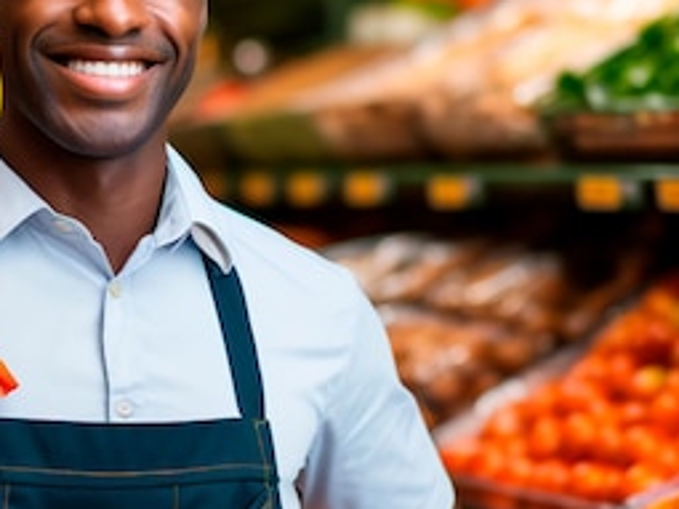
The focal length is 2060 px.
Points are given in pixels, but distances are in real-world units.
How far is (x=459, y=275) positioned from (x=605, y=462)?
99 centimetres

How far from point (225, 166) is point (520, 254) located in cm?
111

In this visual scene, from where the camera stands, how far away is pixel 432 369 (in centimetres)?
391

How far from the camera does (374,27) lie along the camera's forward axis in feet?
17.3

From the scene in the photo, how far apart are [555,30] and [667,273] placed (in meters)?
0.72

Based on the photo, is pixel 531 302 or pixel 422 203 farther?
pixel 422 203

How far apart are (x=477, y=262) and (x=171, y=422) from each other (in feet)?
8.00

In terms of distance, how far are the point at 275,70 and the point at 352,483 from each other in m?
3.59

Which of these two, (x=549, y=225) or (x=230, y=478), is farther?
(x=549, y=225)

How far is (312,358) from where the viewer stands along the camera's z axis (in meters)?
2.11

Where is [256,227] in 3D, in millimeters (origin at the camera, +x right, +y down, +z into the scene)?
(-88, -28, 2191)

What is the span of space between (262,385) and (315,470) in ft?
0.67

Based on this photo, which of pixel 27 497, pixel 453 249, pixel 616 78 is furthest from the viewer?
pixel 453 249

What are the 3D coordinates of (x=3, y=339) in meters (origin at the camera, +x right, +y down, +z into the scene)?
(-0.32, 0.08, 1.94)

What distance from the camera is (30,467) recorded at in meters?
1.89

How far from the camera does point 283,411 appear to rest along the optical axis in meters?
2.07

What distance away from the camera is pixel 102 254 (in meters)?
1.98

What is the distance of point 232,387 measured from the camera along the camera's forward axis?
2014mm

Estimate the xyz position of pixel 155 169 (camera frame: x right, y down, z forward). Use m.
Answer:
(-0.18, -0.09, 2.05)

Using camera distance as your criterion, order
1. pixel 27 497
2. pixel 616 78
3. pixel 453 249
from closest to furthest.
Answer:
pixel 27 497 < pixel 616 78 < pixel 453 249

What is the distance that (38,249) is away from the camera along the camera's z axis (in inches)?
78.3

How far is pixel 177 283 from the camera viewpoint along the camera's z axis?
204 cm

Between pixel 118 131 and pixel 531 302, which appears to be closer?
pixel 118 131
